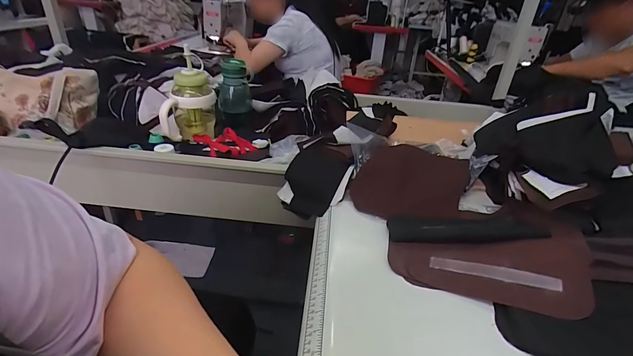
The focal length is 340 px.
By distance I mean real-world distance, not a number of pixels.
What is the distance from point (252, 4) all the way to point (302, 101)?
28.53 inches

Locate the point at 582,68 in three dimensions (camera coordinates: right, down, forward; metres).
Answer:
(1.101, -0.453, 1.391)

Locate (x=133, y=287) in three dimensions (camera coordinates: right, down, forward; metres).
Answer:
(-0.157, 0.094, 0.288)

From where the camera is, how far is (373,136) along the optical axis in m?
0.702

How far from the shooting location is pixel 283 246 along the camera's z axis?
1.663 m

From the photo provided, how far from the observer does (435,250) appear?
0.475 meters

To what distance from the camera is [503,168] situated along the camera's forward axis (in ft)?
1.985

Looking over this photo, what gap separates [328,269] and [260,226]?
1.236 m

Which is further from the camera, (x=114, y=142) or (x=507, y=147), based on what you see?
(x=114, y=142)

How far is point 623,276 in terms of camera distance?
0.391 meters

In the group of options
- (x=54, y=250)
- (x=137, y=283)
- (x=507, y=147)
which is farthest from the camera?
(x=507, y=147)

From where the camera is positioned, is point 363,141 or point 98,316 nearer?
point 98,316

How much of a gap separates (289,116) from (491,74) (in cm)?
81.7

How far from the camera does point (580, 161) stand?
0.511 m

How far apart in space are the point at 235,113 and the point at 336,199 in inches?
18.70

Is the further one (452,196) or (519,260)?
(452,196)

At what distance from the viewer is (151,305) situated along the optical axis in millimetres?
283

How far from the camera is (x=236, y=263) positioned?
167.7 cm

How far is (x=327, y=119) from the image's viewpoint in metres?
1.016

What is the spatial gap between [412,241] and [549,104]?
1.130ft

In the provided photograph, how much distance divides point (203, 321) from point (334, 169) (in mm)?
372

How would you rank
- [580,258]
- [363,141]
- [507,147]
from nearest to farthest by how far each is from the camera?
[580,258] → [507,147] → [363,141]

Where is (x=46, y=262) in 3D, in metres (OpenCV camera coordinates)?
(-0.167, 0.052, 0.207)
